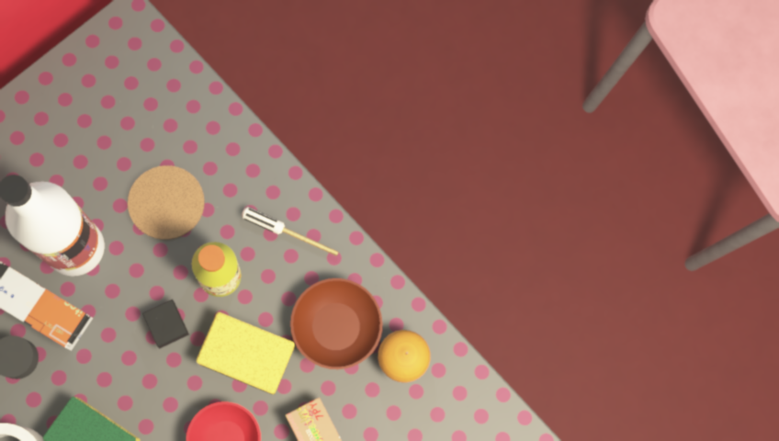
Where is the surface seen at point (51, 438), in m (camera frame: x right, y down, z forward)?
(-0.408, 0.264, 1.316)

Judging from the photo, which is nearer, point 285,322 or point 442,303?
point 285,322

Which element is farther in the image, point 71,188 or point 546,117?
point 546,117

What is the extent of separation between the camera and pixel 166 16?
7.248 feet

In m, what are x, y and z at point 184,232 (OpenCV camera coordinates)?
(-0.267, 0.016, 1.415)

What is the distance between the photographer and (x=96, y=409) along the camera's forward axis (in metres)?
1.36

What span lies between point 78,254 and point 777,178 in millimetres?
1088

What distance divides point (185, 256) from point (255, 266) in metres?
0.09

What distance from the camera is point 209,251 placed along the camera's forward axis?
1288mm

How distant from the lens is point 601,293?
2.15 m

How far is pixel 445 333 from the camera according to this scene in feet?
4.64

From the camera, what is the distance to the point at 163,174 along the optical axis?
1.43m

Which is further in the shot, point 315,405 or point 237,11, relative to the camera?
point 237,11

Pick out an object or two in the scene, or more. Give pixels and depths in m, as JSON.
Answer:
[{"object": "screwdriver", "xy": [278, 227], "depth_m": 1.413}, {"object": "bottle", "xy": [216, 268], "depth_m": 1.284}]

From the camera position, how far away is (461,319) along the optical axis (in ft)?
6.95

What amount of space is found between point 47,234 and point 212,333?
254 mm

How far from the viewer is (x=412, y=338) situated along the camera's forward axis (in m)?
1.36

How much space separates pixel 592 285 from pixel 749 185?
0.40 m
